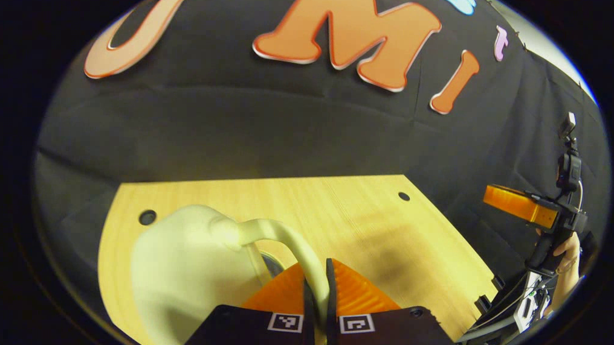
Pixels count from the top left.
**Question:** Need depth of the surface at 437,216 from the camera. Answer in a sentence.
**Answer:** Along the camera's viewing axis, the surface at 437,216 is 67.8 cm out.

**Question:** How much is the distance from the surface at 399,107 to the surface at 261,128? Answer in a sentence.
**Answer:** A string stretched from the surface at 399,107 to the surface at 261,128 would measure 37.6 cm.

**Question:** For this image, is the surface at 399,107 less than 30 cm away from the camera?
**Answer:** no

